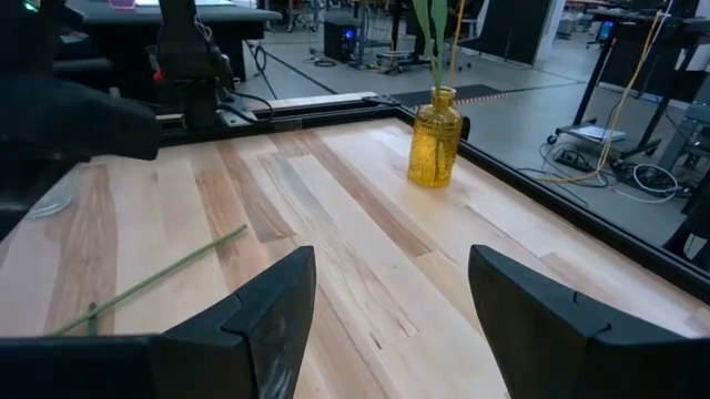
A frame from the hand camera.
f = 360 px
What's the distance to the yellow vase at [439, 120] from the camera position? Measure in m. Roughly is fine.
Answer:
0.47 metres
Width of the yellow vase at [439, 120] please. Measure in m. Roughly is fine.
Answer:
0.06 metres
